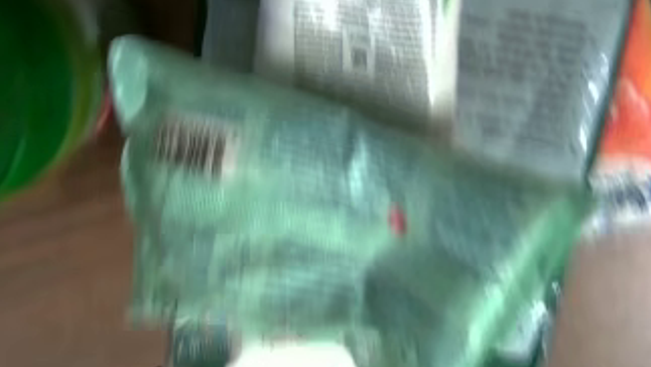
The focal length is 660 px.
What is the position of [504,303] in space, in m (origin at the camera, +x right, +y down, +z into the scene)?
(0.043, 0.029, 0.155)

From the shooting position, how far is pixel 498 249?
6.04 inches

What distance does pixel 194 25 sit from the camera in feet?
0.729

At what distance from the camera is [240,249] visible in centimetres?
17.1

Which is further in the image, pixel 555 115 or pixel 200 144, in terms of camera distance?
pixel 555 115

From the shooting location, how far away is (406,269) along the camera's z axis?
16.3 centimetres

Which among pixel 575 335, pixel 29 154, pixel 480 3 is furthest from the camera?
pixel 575 335

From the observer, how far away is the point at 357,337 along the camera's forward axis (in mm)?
171

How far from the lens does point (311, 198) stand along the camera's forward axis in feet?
0.550

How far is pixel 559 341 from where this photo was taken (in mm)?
256

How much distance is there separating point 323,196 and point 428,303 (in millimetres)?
37

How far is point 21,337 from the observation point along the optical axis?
0.272 m

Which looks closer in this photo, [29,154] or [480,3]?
[29,154]

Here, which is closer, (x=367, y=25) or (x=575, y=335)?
(x=367, y=25)

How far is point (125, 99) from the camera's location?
178 millimetres

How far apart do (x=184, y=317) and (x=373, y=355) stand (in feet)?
0.171

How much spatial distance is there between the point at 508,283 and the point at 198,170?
0.269 feet

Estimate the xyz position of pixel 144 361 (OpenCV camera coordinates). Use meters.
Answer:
(-0.074, 0.073, 0.272)

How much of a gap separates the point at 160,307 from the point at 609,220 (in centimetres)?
14.3

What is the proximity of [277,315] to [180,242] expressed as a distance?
3.2cm

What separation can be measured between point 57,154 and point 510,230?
4.59 inches

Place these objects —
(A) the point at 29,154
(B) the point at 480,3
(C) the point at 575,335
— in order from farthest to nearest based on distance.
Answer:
(C) the point at 575,335, (B) the point at 480,3, (A) the point at 29,154

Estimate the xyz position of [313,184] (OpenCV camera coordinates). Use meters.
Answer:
(-0.003, 0.000, 0.166)
